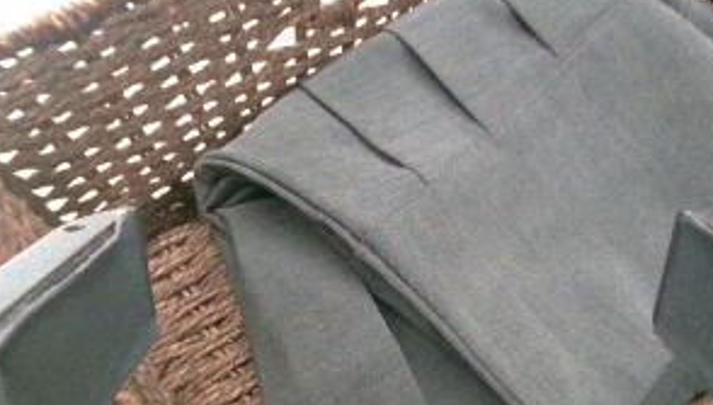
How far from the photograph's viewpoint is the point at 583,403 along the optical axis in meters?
0.175

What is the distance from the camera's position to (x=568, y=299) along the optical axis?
0.203 metres

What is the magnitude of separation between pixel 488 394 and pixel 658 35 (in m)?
0.176

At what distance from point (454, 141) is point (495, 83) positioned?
0.036m

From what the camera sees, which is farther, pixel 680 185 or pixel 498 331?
pixel 680 185

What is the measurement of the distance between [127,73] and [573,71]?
19.1 cm

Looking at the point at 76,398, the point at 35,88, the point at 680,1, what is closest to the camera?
the point at 76,398

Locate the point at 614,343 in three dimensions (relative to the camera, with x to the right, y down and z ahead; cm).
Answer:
(9.7, 5.3, 19.1)

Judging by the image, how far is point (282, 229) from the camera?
219 millimetres

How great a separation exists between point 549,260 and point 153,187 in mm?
181

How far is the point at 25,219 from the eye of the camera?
192mm

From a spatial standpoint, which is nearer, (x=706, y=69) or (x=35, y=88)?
(x=35, y=88)

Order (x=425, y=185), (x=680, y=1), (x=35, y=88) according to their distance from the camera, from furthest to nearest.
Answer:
(x=680, y=1) → (x=425, y=185) → (x=35, y=88)

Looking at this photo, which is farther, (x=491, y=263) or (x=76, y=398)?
(x=491, y=263)

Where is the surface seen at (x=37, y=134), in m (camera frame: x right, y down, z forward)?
(-0.117, -0.025, 0.197)

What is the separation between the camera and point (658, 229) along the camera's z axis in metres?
0.219

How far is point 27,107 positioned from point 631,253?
238mm

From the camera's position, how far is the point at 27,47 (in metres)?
0.176

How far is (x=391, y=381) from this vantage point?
0.592 feet

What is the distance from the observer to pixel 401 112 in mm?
241

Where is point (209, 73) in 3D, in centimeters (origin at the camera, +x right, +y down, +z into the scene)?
(-6.2, -5.4, 22.9)

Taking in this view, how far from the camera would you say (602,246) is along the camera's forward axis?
0.710 feet

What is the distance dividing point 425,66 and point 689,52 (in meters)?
0.116
